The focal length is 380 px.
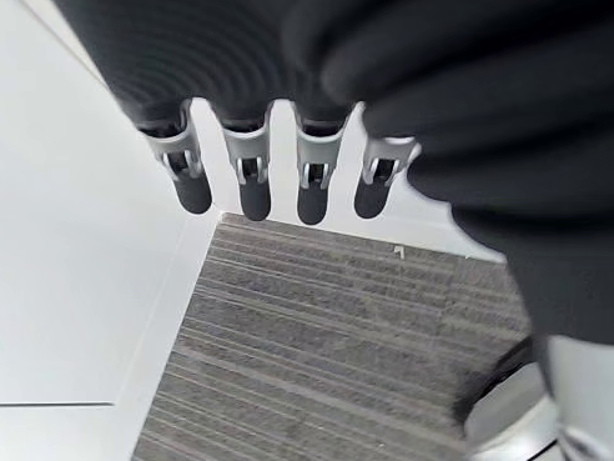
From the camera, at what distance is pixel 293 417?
23.11 inches

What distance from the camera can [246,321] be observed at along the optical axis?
65.3 cm

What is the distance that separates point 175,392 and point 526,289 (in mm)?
667

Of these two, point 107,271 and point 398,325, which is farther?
point 398,325

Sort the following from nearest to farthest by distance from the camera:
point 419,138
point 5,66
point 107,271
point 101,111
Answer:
point 419,138 → point 5,66 → point 101,111 → point 107,271

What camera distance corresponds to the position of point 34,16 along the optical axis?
13.81 inches

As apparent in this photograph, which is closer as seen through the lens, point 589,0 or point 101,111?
point 589,0

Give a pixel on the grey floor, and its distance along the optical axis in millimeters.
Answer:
[321,389], 591 millimeters

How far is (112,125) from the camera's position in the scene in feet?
1.469

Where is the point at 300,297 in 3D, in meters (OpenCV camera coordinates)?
(-0.010, 0.116, 0.643)

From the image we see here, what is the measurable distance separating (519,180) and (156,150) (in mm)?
102

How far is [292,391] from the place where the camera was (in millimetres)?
600

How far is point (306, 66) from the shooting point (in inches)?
3.01

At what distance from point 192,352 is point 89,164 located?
1.224 ft

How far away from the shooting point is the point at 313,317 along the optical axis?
62.7cm

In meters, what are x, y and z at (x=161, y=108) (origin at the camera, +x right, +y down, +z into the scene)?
(-0.037, -0.031, 0.099)

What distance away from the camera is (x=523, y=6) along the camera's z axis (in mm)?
58

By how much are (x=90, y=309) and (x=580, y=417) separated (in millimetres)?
510
